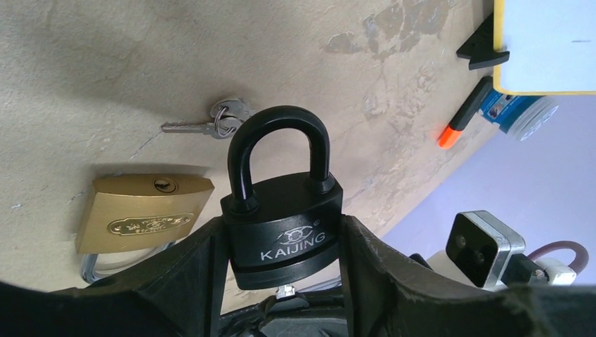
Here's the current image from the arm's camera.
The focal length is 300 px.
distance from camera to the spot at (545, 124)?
The spot at (545, 124) sits about 613 mm away.
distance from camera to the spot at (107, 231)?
The spot at (107, 231) sits about 163 mm away.
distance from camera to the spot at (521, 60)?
The spot at (521, 60) sits about 267 mm away.
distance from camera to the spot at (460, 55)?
The spot at (460, 55) sits about 276 mm away.
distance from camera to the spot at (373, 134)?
The spot at (373, 134) sits about 301 mm away.
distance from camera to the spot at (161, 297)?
The spot at (161, 297) sits about 71 mm away.
